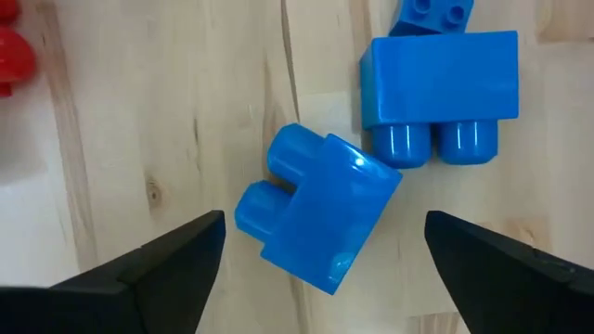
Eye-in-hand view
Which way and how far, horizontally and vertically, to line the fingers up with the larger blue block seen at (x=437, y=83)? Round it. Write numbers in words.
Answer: right five centimetres / up five centimetres
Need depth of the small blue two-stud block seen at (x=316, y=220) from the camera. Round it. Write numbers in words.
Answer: thirteen centimetres
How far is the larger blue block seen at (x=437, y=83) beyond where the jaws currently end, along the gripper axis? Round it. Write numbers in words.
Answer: four centimetres
